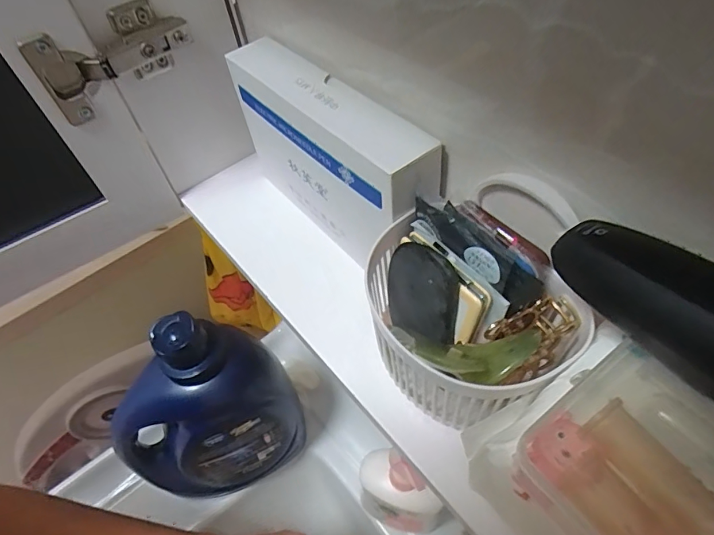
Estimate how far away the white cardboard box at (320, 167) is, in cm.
32.9
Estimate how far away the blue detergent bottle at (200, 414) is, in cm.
50.2
